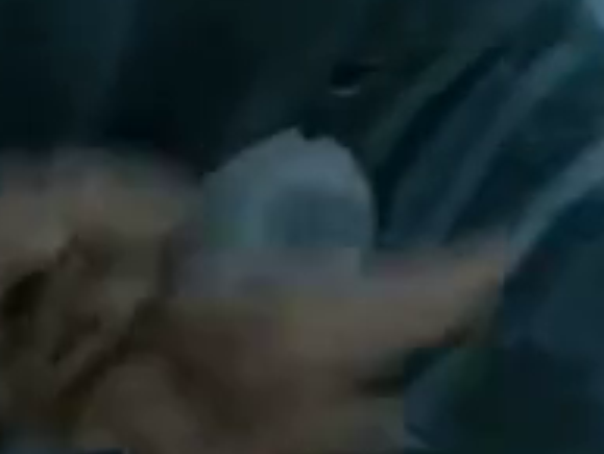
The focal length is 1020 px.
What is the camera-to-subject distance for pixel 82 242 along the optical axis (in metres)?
0.214

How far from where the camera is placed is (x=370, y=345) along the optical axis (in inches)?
8.51

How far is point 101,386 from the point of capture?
216 millimetres

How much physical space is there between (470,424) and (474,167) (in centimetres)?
5.6

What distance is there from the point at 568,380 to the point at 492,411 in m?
0.021

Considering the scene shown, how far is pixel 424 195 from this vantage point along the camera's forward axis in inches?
9.41

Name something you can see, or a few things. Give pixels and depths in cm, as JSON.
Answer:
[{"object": "brown crumpled scrap", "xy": [167, 327], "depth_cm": 21.6}]

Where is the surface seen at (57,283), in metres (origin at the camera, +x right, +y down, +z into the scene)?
(-0.054, 0.012, 0.214)

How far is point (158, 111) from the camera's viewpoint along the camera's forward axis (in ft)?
0.760

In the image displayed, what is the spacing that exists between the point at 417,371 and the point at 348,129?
5.9cm

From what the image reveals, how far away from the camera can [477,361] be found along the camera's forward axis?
223 millimetres

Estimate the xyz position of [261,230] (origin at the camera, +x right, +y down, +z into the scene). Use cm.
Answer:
(-1.0, 0.1, 23.5)

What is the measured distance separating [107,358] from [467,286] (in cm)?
7.9

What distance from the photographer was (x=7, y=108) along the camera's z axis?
0.713 ft

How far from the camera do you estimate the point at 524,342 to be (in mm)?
214
